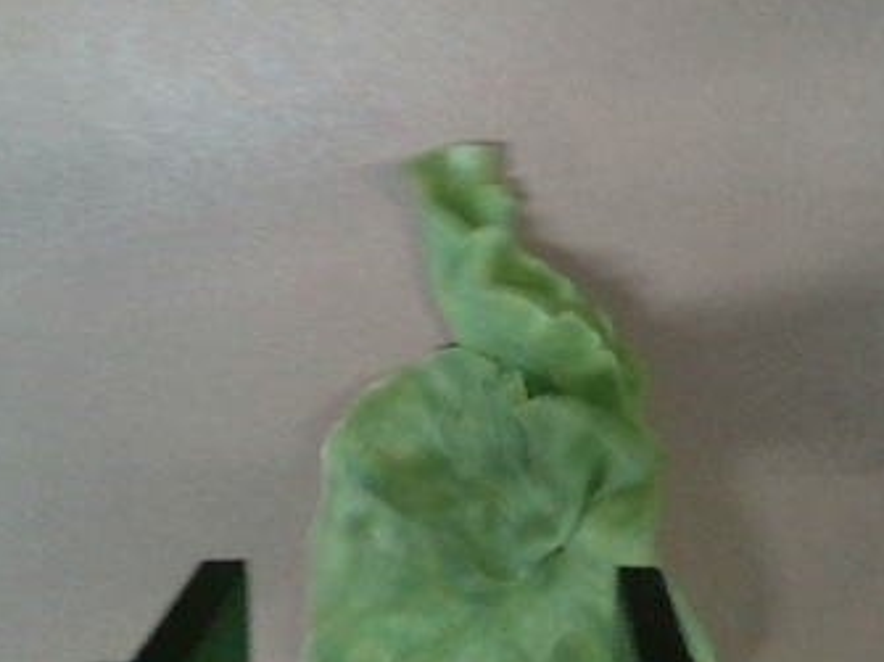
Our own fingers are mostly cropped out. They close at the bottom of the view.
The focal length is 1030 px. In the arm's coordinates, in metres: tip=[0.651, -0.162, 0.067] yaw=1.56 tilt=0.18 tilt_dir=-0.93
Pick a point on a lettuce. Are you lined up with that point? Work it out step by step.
Lettuce: at (500, 555)
Spot straight below the gripper: (485, 492)
Offset right in the image ≈ 0.002 m
Offset up in the image ≈ -0.018 m
Image right, in the arm's axes = (cos(yaw), sin(yaw)) = (cos(1.56), sin(1.56)) = (0.011, 1.000)
Image up, in the arm's axes = (-sin(yaw), cos(yaw)) = (-1.000, 0.011)
Move = offset right × image right + offset up × image up = 0.002 × (0.011, 1.000) + (-0.018) × (-1.000, 0.011) = (0.018, 0.002) m
Goal = tip + move = (0.651, -0.162) + (0.018, 0.002) = (0.669, -0.160) m
Length of the move = √(0.018² + 0.002²) = 0.018 m
Lined up (within 0.02 m)? 0.018 < 0.02, so yes
